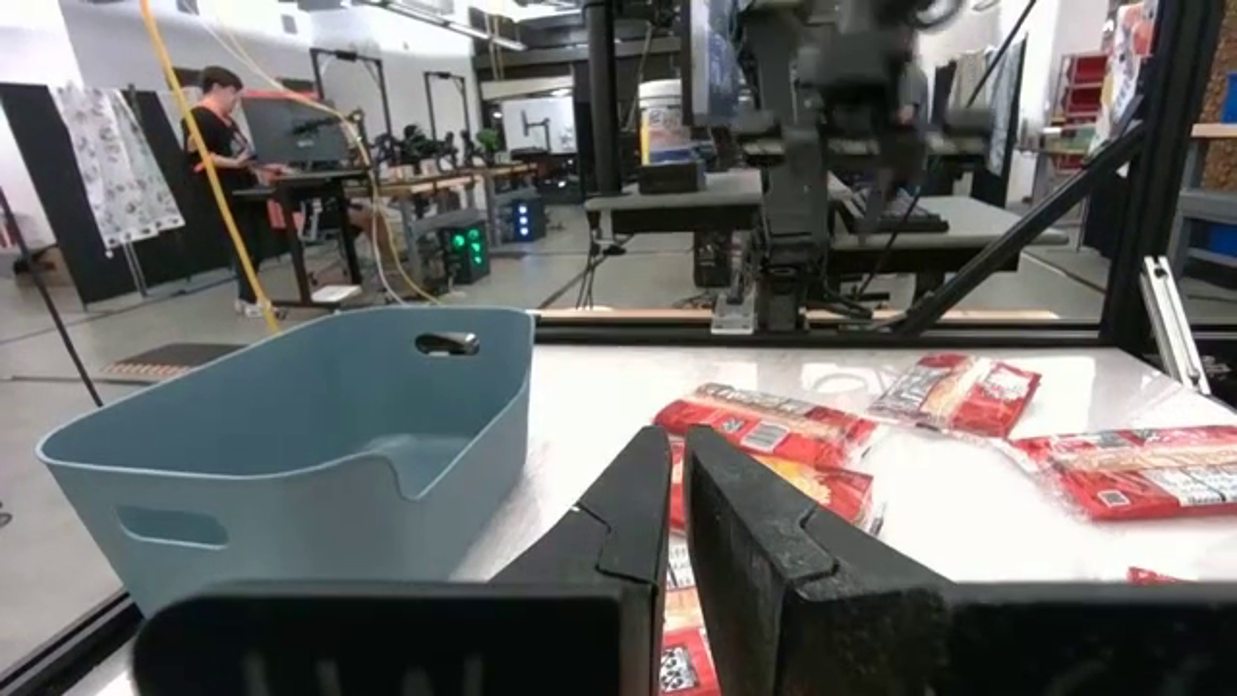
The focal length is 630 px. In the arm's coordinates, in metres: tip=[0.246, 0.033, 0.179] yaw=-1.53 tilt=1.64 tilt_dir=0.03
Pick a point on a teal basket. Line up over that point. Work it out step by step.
Teal basket: at (337, 490)
Where the gripper would land: below the picture
Error right in the picture: about -0.140 m
Error up in the picture: about 0.144 m
Picture right, in the arm's axes = (cos(yaw), sin(yaw)) = (cos(-1.53), sin(-1.53)) = (0.041, -0.999)
Picture up, in the arm's axes = (-sin(yaw), cos(yaw)) = (0.999, 0.041)
Move = error right * picture right + error up * picture up = -0.140 * (0.041, -0.999) + 0.144 * (0.999, 0.041) = (0.138, 0.146) m
Goal = tip + move = (0.246, 0.033) + (0.138, 0.146) = (0.384, 0.179) m
Distance to move = sqrt(0.138^2 + 0.146^2) = 0.201 m
Lined up already (within 0.02 m)? 0.201 >= 0.02, so no
